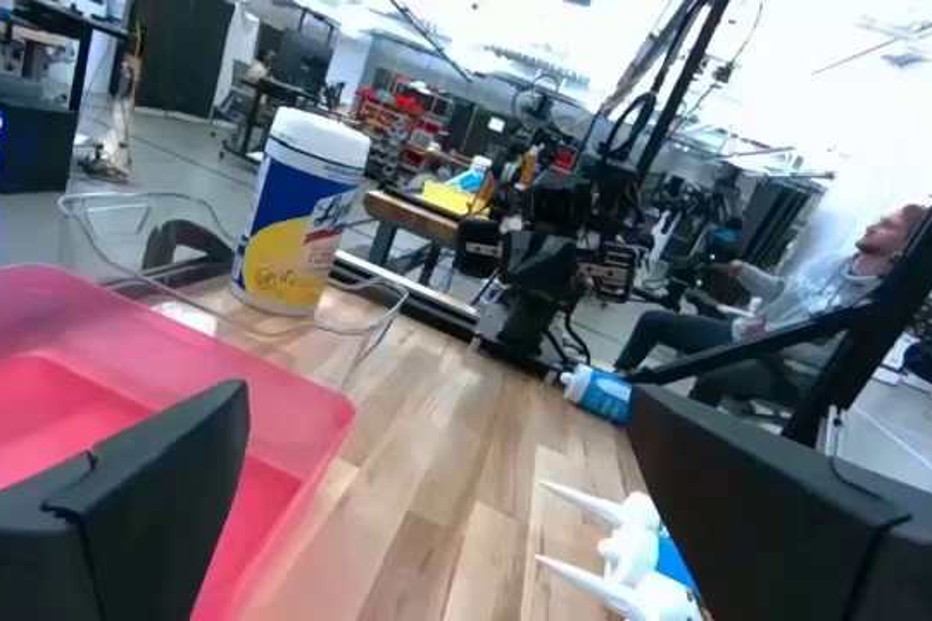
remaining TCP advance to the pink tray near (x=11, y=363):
25.7 centimeters
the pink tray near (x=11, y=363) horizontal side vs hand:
left
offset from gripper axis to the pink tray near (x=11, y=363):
28.6 centimeters to the left / 11.0 centimeters down
